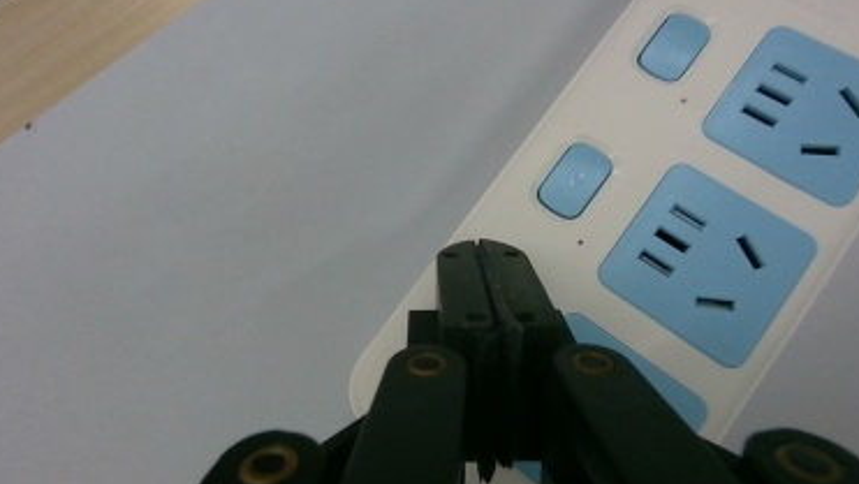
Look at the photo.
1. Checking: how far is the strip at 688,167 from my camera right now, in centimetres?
11.4 centimetres.
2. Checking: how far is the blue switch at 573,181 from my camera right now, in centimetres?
11.7 centimetres.
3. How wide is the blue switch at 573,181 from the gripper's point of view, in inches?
0.4 inches.
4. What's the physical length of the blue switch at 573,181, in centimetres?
1.8 centimetres.
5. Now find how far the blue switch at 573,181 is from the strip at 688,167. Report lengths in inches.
1.0 inches.
